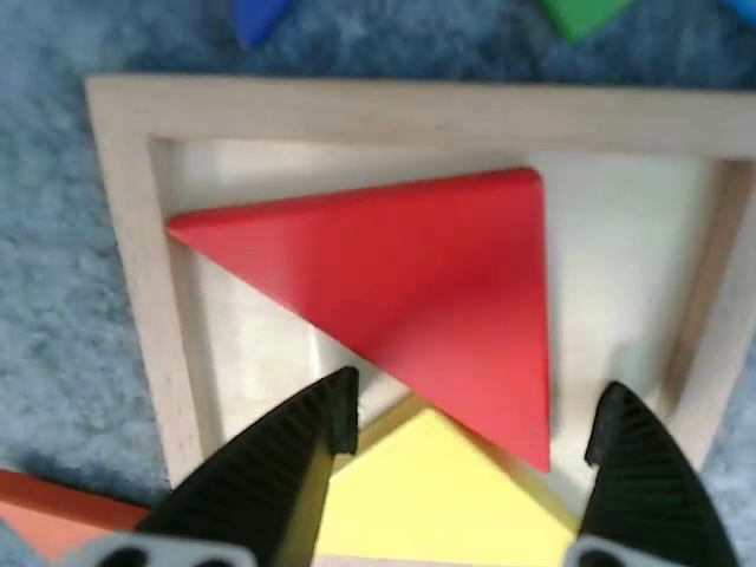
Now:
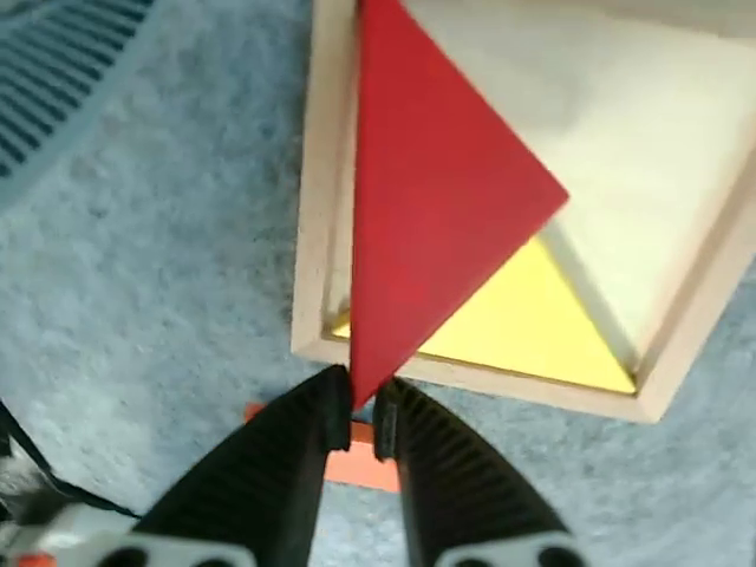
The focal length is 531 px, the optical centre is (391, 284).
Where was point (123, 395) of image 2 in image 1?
out of view
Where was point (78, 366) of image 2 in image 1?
out of view
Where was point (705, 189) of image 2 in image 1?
[606, 245]
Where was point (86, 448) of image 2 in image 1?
out of view
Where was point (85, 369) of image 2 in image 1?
out of view
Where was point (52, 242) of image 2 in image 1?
out of view
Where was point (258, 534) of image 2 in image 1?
on the gripper
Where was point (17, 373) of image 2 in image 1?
out of view
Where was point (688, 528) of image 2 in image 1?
out of view
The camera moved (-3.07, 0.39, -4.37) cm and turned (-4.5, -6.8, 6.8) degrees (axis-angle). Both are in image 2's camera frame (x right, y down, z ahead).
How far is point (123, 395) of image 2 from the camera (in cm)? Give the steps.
Match in image 1: out of view, so can't triangulate
Depth ≈ 20.3 cm
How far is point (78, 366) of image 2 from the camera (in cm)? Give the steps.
Match in image 1: out of view, so can't triangulate
Depth ≈ 19.8 cm
